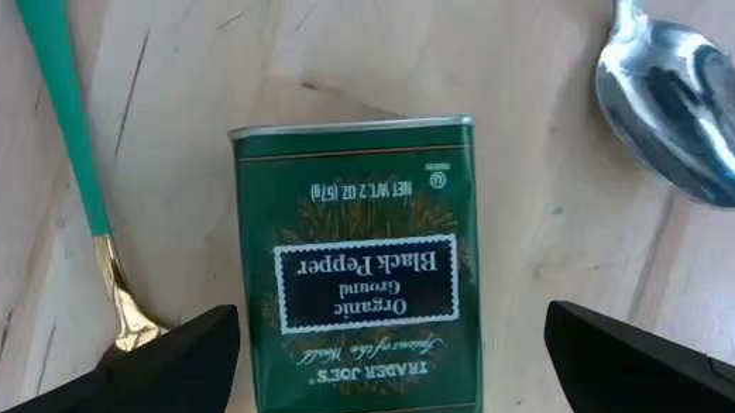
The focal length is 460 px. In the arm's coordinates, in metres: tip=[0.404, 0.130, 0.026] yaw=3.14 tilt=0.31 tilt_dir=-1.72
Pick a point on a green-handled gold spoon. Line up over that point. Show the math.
Green-handled gold spoon: at (67, 127)
Spot straight below the gripper: (403, 328)
Gap right in the picture ≈ -0.091 m
Gap up in the picture ≈ 0.052 m
Picture right, in the arm's axes = (cos(yaw), sin(yaw)) = (cos(3.14), sin(3.14)) = (-1.000, 0.002)
Picture up, in the arm's axes = (-sin(yaw), cos(yaw)) = (-0.002, -1.000)
Move = gap right · picture right + gap up · picture up = -0.091 · (-1.000, 0.002) + 0.052 · (-0.002, -1.000) = (0.091, -0.052) m
New position = tip + move = (0.404, 0.130) + (0.091, -0.052) = (0.495, 0.078) m
Length of the move = √(0.091² + (-0.052)²) = 0.105 m
Lined up already (within 0.02 m)? 0.105 ≥ 0.02, so no
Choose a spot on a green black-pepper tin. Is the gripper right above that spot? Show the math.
Green black-pepper tin: at (360, 288)
Spot straight below the gripper: (403, 328)
Gap right in the picture ≈ -0.011 m
Gap up in the picture ≈ 0.010 m
Picture right, in the arm's axes = (cos(yaw), sin(yaw)) = (cos(3.14), sin(3.14)) = (-1.000, 0.002)
Picture up, in the arm's axes = (-sin(yaw), cos(yaw)) = (-0.002, -1.000)
Move = gap right · picture right + gap up · picture up = -0.011 · (-1.000, 0.002) + 0.010 · (-0.002, -1.000) = (0.011, -0.010) m
New position = tip + move = (0.404, 0.130) + (0.011, -0.010) = (0.415, 0.120) m
Length of the move = √(0.011² + (-0.010)²) = 0.015 m
Lined up (within 0.02 m)? 0.015 < 0.02, so yes
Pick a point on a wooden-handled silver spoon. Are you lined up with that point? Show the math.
Wooden-handled silver spoon: at (687, 97)
Spot straight below the gripper: (403, 328)
Gap right in the picture ≈ 0.080 m
Gap up in the picture ≈ 0.060 m
Picture right, in the arm's axes = (cos(yaw), sin(yaw)) = (cos(3.14), sin(3.14)) = (-1.000, 0.002)
Picture up, in the arm's axes = (-sin(yaw), cos(yaw)) = (-0.002, -1.000)
Move = gap right · picture right + gap up · picture up = 0.080 · (-1.000, 0.002) + 0.060 · (-0.002, -1.000) = (-0.080, -0.060) m
New position = tip + move = (0.404, 0.130) + (-0.080, -0.060) = (0.324, 0.070) m
Length of the move = √((-0.080)² + (-0.060)²) = 0.100 m
Lined up (within 0.02 m)? 0.100 ≥ 0.02, so no
